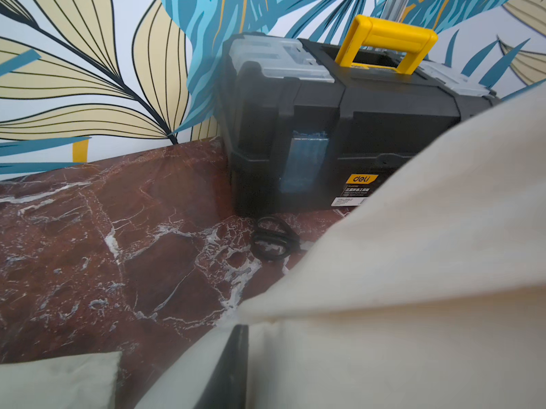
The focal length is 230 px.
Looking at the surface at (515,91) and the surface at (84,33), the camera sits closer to the surface at (84,33).
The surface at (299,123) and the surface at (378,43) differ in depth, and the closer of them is the surface at (299,123).
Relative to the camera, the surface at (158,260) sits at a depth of 0.275 metres.
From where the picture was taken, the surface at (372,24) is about 0.275 metres away.
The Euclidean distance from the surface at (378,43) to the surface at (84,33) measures 0.364 metres.
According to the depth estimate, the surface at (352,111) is 0.256 metres from the camera.
